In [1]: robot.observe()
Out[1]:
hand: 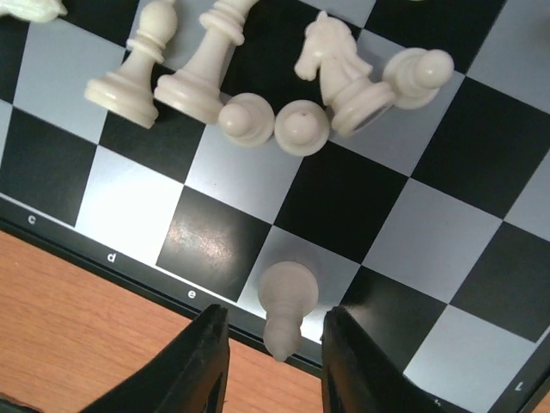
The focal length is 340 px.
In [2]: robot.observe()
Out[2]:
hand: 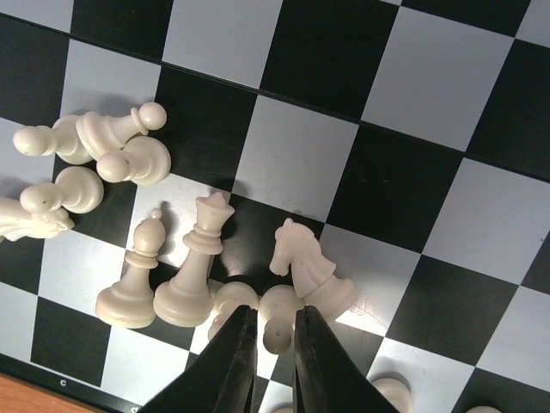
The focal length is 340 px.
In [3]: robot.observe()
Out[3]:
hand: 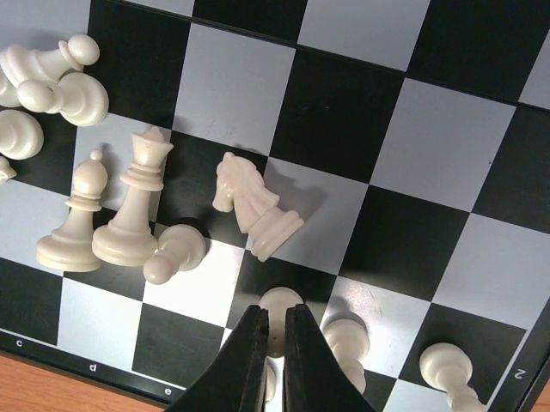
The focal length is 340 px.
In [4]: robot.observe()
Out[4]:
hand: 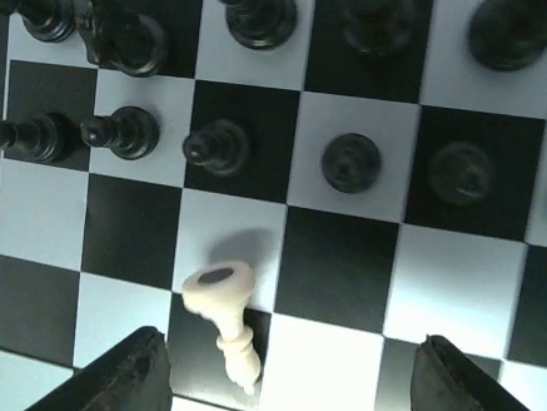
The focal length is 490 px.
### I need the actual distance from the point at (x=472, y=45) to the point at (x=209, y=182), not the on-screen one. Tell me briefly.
Roughly 0.079 meters in a straight line.

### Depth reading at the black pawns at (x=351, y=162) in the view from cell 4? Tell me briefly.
Somewhere near 0.124 meters.

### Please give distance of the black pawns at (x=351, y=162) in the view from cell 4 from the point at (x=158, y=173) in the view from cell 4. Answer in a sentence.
That's roughly 0.058 meters.

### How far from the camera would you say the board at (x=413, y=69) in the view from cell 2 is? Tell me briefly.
Maybe 0.094 meters.

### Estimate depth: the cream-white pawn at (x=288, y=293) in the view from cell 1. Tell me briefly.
Maybe 0.101 meters.

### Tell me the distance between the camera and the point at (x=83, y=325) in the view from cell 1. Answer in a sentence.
Its depth is about 0.148 meters.

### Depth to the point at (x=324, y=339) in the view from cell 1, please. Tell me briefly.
Roughly 0.093 meters.

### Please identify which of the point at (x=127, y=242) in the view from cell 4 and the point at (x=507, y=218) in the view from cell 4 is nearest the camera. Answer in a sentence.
It looks like the point at (x=507, y=218) in the view from cell 4 is nearer.

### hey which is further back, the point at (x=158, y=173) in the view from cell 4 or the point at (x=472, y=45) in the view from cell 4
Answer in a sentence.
The more distant is the point at (x=158, y=173) in the view from cell 4.

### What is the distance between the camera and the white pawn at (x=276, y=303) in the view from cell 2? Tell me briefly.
Depth: 0.107 meters.

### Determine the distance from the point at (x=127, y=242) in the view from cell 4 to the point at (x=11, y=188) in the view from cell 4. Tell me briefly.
Somewhere around 0.044 meters.

